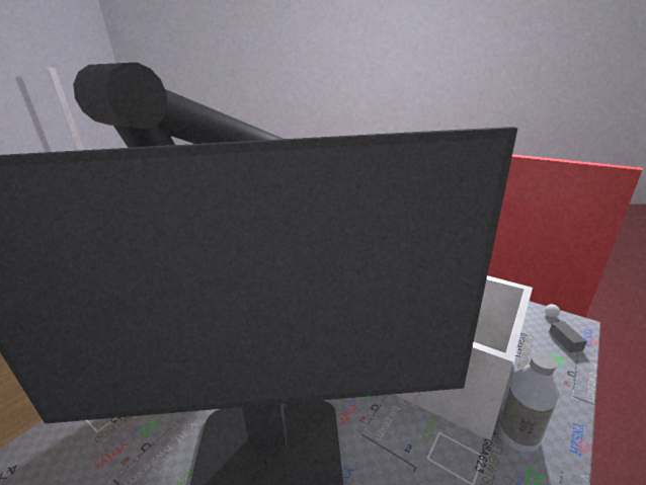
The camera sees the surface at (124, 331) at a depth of 42.0 cm.
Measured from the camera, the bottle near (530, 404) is 50.0 cm away.
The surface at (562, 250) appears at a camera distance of 109.6 cm.
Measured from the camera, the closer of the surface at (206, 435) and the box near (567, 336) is the surface at (206, 435).
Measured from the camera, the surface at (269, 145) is 33.2 cm away.
